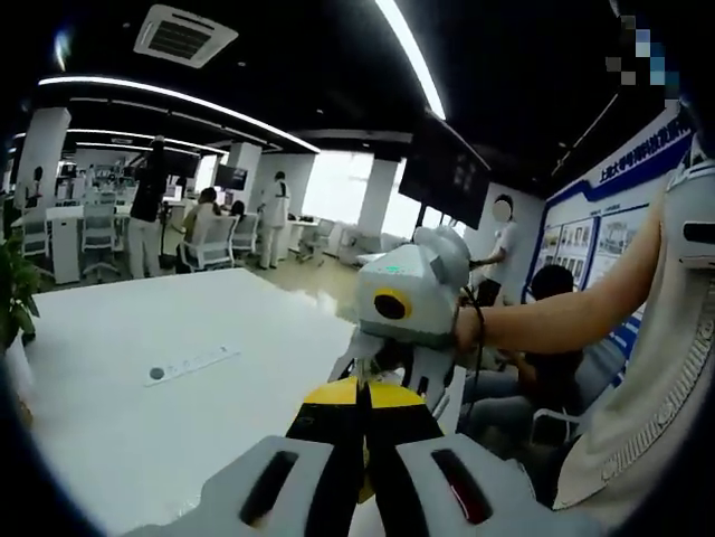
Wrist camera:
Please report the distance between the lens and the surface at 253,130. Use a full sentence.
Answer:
The surface at 253,130 is at a depth of 4694 millimetres.
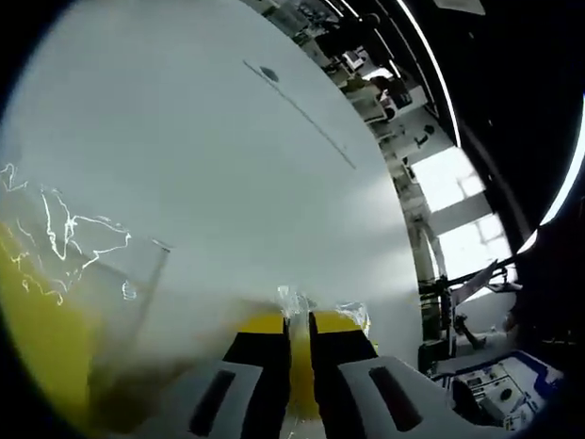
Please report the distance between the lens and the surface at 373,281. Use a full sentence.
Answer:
The surface at 373,281 is at a depth of 267 millimetres.
